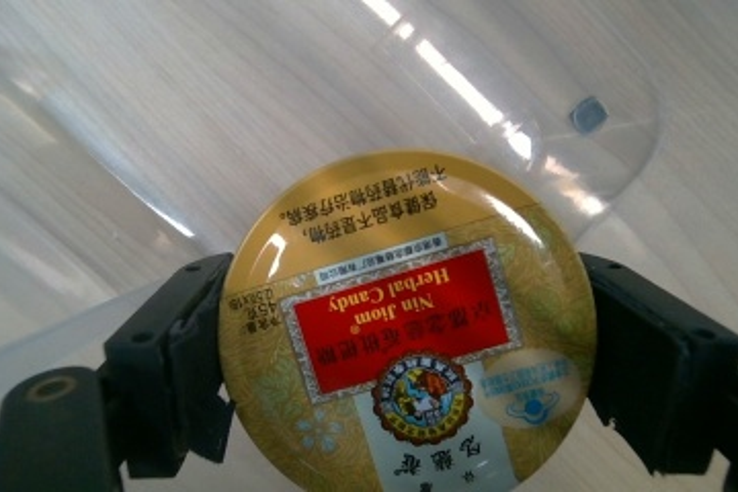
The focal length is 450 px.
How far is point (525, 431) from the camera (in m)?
0.08
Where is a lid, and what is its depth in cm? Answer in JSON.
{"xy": [408, 304], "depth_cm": 7.5}
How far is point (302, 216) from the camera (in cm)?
7.6
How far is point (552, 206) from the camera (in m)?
0.15
